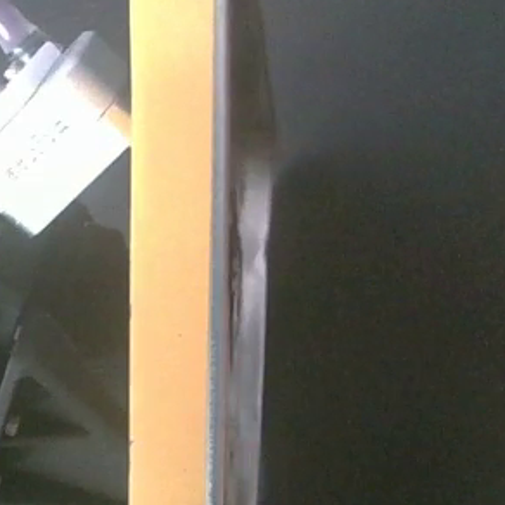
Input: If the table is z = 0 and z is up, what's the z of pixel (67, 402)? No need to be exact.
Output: It's 8 centimetres up.
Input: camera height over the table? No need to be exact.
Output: The camera is at 18 centimetres.
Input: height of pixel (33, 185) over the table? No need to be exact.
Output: It's 10 centimetres up.
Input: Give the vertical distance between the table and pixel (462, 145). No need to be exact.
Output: It's 0 centimetres up.
